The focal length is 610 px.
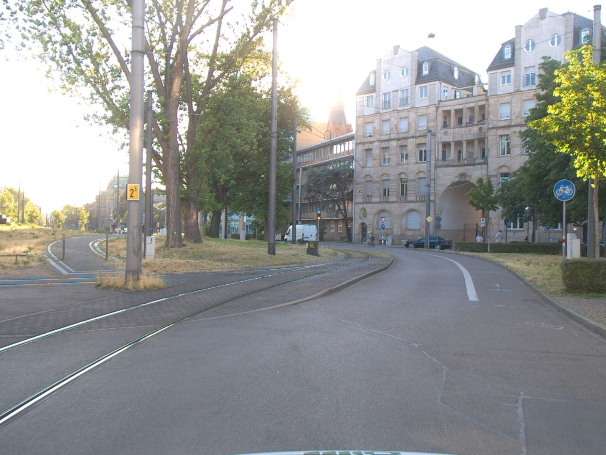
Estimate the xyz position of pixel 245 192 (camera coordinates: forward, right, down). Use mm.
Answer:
(57330, -5390, -3128)

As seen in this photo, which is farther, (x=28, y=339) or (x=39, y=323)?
(x=39, y=323)

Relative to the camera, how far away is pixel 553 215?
38.8 metres

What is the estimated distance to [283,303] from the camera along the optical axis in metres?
13.6

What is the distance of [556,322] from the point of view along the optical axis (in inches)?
473

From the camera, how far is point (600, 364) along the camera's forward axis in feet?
25.8

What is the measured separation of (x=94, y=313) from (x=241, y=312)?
276 cm

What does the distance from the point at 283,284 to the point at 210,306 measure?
5.94 metres

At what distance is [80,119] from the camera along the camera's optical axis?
34424 mm

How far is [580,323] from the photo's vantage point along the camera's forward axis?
11.9 meters

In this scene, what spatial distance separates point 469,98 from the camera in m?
74.5

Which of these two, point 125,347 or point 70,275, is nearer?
point 125,347

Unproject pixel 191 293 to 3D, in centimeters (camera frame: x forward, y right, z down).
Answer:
(1582, -285, 161)

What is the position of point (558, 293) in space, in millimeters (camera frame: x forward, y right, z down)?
(16790, 7098, 1752)

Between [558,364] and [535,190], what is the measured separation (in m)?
37.9

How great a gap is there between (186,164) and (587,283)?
2373 cm

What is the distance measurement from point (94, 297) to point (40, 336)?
5105 millimetres

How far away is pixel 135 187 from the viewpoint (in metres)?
15.8

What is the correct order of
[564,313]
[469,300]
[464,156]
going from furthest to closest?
[464,156], [469,300], [564,313]

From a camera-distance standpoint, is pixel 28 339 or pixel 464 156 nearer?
pixel 28 339

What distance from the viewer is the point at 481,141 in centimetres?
7552

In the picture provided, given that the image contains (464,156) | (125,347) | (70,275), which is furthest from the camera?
(464,156)

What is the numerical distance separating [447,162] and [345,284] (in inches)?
2427
